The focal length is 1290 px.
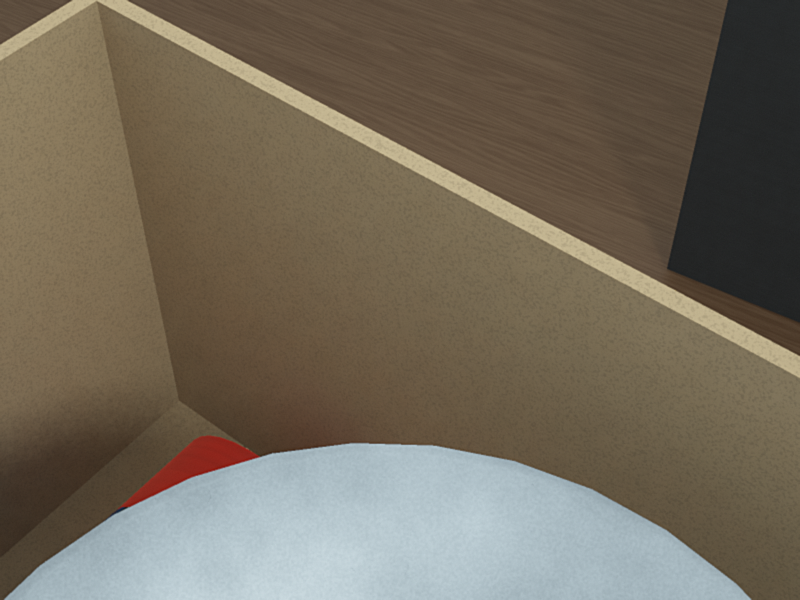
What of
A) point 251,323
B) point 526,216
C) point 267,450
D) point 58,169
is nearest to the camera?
point 526,216

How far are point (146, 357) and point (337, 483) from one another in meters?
0.231

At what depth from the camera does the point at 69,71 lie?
43.2 centimetres

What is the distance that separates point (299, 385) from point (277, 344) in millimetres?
20

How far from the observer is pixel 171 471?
468 mm

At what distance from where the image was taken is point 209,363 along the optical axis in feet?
1.780

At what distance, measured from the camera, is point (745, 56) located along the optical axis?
1.599m

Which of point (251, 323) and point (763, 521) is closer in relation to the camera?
point (763, 521)

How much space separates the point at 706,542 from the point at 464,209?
0.126 m

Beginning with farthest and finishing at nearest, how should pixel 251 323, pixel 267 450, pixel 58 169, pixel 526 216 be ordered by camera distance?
pixel 267 450
pixel 251 323
pixel 58 169
pixel 526 216

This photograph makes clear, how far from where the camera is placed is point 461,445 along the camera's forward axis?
1.473 ft

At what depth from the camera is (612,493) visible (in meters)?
0.407

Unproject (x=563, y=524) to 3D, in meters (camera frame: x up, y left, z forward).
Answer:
(-0.059, -0.043, 0.338)

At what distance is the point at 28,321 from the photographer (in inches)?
18.77

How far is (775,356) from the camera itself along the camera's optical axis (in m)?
0.326

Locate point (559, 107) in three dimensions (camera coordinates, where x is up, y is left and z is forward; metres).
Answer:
(0.322, -0.267, 2.165)

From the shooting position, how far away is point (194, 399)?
22.68 inches

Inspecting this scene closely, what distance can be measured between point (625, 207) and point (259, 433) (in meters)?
1.523

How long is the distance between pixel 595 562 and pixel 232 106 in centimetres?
18.3

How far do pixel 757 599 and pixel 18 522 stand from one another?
0.301 metres

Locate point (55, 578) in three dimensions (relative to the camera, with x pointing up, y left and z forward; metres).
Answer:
(-0.069, 0.085, 0.319)

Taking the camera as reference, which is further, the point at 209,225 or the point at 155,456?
the point at 155,456
